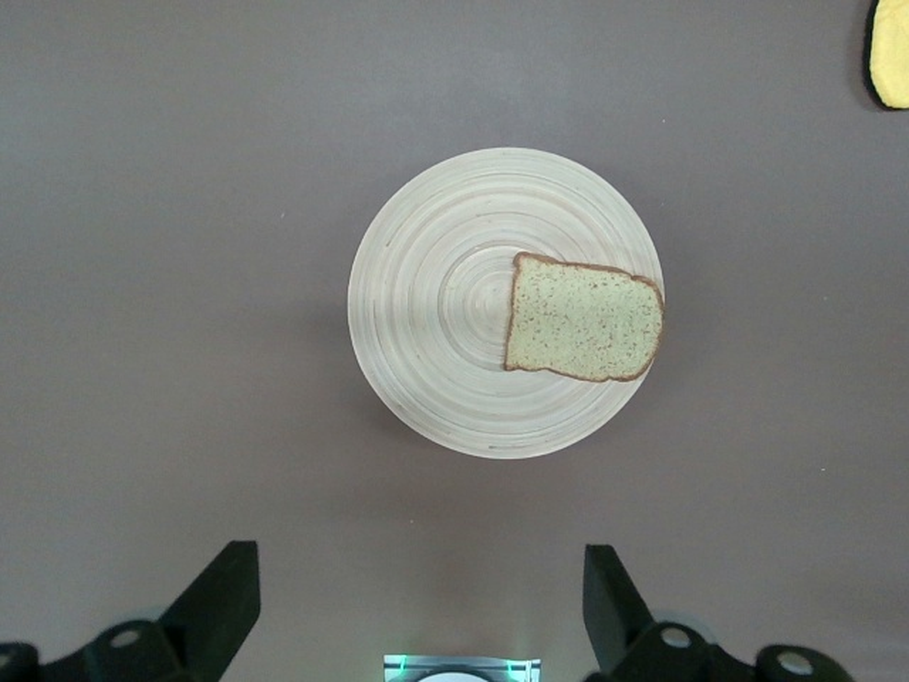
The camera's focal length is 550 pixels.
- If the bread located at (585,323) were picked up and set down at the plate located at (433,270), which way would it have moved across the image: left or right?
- Left.
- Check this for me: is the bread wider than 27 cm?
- No.
